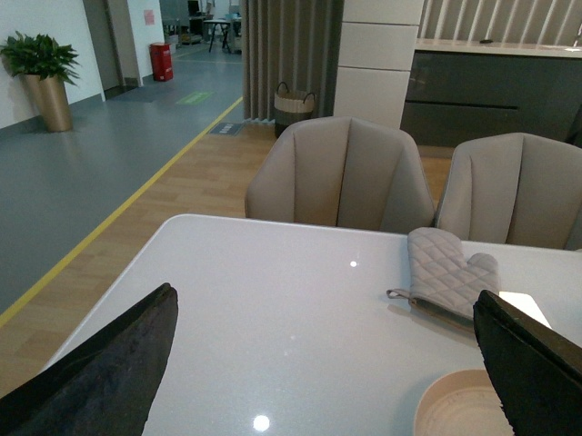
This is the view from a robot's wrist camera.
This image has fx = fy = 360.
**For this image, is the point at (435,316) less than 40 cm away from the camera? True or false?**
false

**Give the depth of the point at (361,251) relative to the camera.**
74.5 cm

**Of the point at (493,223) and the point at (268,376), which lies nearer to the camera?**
the point at (268,376)

